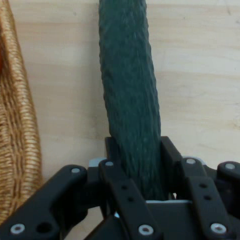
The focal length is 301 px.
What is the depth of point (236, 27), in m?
0.280
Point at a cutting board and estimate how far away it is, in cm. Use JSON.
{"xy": [199, 75], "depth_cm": 27.5}
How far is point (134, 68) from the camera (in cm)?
18.4
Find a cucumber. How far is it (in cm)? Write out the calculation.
Position in the image: (131, 100)
Edge pixels: (105, 103), (158, 97)
Span in the image = sqrt((158 - 105)^2 + (103 - 97)^2) = 53 px
Real span ≈ 3.3 cm
Depth = focal length * real span / span in the image = 301 * 3.3 / 53 = 18.7 cm
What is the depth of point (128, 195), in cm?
11.3
